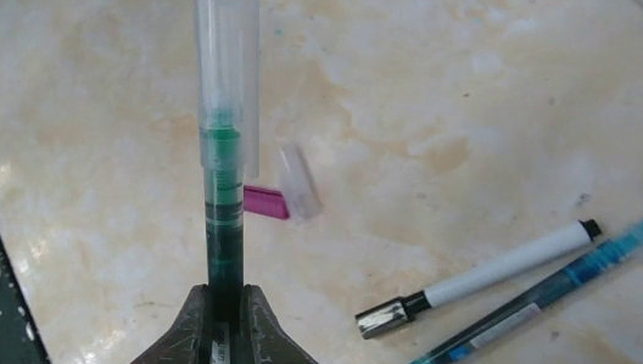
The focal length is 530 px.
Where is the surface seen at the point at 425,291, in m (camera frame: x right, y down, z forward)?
(0.045, 0.049, 0.237)

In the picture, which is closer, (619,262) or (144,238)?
(619,262)

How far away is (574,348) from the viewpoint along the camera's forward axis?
21.9 cm

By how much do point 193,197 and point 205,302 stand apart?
0.194 m

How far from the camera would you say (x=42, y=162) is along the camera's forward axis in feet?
1.229

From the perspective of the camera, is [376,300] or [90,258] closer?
[376,300]

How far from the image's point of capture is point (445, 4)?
27.4 centimetres

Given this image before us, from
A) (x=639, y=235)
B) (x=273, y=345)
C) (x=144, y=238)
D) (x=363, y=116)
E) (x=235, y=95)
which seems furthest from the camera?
(x=144, y=238)

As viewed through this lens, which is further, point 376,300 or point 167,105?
point 167,105

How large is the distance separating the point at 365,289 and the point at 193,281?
0.104m

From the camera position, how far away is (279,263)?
0.912 ft

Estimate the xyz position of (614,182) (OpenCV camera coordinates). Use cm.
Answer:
(11.5, 0.1, 22.8)

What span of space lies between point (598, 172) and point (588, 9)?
0.071 m

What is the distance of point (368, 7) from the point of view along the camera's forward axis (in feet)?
0.953

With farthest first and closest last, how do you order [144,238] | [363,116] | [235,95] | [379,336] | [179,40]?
1. [179,40]
2. [144,238]
3. [363,116]
4. [379,336]
5. [235,95]

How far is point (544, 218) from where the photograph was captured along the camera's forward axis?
235mm

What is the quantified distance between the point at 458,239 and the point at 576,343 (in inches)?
2.42

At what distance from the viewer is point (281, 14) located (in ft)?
1.028

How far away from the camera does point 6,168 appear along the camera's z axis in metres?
0.391

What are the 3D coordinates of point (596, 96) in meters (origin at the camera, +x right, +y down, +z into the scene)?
(0.112, -0.034, 0.238)

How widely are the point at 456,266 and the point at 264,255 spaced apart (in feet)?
0.322

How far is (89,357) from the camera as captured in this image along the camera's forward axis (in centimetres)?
31.6

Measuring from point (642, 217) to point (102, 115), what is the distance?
314 mm
